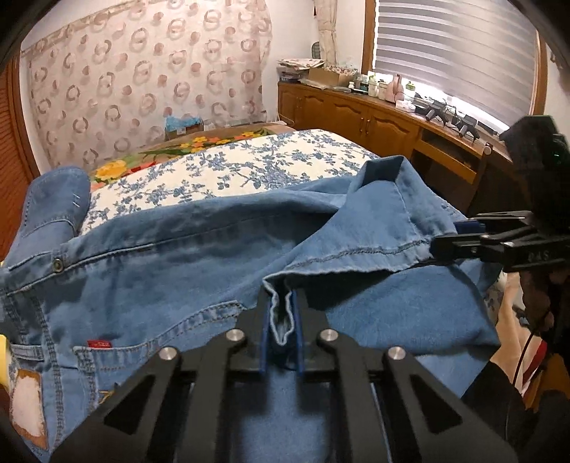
Input: Which is closer: the bedsheet at pixel column 249, row 170, the curtain at pixel column 143, row 78?
Output: bedsheet
Input: I want to know how far the jeans at pixel column 199, row 270 is from the camera. (in centimetres) Digits only.
Output: 14.8
Input: Which is the closer of the two, the point at column 387, row 131 or the point at column 325, row 121?
Output: point at column 387, row 131
Input: Tell me: the point at column 290, row 173 or the point at column 433, row 171, which is nearer the camera?
Output: point at column 290, row 173
Input: Is the point at column 392, row 94 at less than 230 centimetres from the camera? Yes or no?
Output: yes
Input: Is the point at column 221, row 112 less than 100 centimetres away from where the picture was taken? Yes or no?
Output: no
